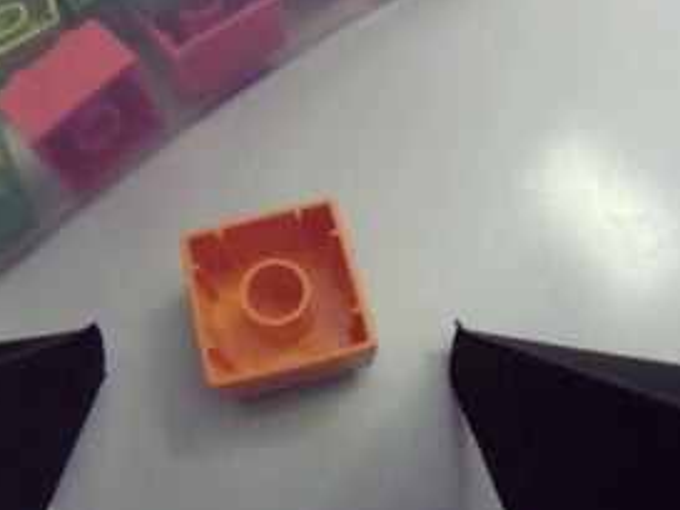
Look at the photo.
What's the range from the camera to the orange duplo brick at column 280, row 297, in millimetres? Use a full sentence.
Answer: From the viewpoint of this photo, the orange duplo brick at column 280, row 297 is 113 mm away.
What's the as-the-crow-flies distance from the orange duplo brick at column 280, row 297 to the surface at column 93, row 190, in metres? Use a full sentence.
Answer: The distance from the orange duplo brick at column 280, row 297 to the surface at column 93, row 190 is 0.06 m.
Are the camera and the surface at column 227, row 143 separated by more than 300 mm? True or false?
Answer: False
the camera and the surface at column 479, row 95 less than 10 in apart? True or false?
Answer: True
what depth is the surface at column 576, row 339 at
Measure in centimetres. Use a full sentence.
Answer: From the viewpoint of this photo, the surface at column 576, row 339 is 12 cm away.
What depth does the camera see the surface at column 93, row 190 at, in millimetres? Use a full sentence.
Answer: The surface at column 93, row 190 has a depth from the camera of 134 mm.
